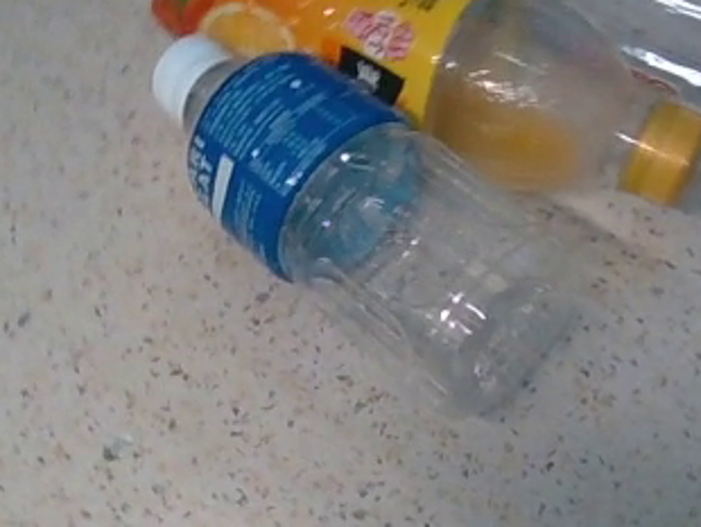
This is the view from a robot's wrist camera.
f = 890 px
What is the distance between the camera and the spot at pixel (82, 157)?
A. 19cm B. 66cm C. 10cm D. 35cm
D. 35cm

From the camera's point of view, is the spot at pixel (473, 478) or the spot at pixel (14, 130) farther away?
A. the spot at pixel (473, 478) B. the spot at pixel (14, 130)
B. the spot at pixel (14, 130)

Is the spot at pixel (7, 317) nearer the camera than the spot at pixel (439, 381) is?
A. Yes B. No
B. No

i need the depth for the spot at pixel (584, 107)
A. 43cm B. 28cm C. 19cm
B. 28cm

is the camera less than 20cm away from the spot at pixel (39, 376)
A. Yes B. No
B. No

